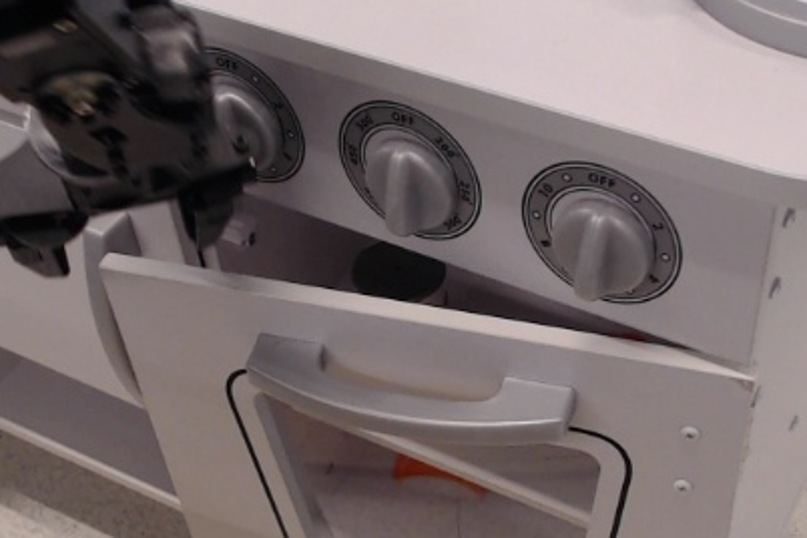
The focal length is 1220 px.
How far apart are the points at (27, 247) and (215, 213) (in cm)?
6.6
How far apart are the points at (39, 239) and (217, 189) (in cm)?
6.4
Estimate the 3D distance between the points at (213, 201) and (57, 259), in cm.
6.3
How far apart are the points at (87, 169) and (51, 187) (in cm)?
4.9
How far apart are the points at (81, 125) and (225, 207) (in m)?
0.122
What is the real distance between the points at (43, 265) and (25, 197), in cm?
4.5
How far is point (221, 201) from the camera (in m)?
0.437
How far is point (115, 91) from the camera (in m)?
0.308
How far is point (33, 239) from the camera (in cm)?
42.2
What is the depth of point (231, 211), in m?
0.448
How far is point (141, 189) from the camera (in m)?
0.409
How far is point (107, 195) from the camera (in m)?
0.406
